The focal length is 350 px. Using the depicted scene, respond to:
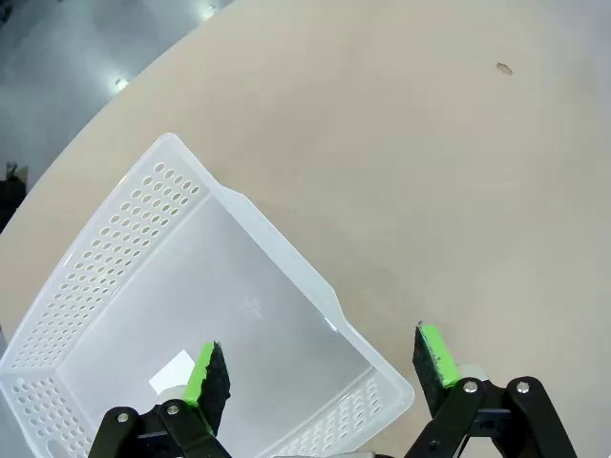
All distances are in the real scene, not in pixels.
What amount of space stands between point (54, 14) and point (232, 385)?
2.753 meters

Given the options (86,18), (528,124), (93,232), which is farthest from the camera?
(86,18)

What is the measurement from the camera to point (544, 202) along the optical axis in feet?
0.733

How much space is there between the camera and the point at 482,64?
245 mm

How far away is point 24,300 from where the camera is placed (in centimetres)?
29.1

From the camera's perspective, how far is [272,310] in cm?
24.8

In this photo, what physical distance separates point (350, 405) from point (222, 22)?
35.1cm

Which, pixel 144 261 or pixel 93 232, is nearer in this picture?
pixel 93 232

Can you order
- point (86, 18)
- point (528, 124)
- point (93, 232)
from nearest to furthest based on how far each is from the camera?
point (93, 232)
point (528, 124)
point (86, 18)

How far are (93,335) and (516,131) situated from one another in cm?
41.0

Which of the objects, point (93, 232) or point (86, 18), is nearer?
point (93, 232)

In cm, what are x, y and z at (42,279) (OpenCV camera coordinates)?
(-27.7, 4.8, 28.9)

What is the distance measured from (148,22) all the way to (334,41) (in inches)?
64.75

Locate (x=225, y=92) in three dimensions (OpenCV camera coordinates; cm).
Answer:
(-6.9, -12.3, 27.7)

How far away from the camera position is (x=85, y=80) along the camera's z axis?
1.413 metres

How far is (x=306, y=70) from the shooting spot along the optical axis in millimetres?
268

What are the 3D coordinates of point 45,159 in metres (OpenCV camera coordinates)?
(-1.326, -0.378, 1.387)

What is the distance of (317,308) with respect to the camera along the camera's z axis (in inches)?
9.50

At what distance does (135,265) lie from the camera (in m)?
0.267

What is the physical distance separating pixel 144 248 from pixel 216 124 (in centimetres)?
11.8

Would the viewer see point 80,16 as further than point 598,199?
Yes

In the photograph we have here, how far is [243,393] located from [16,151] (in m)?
2.103

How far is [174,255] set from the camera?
267 mm
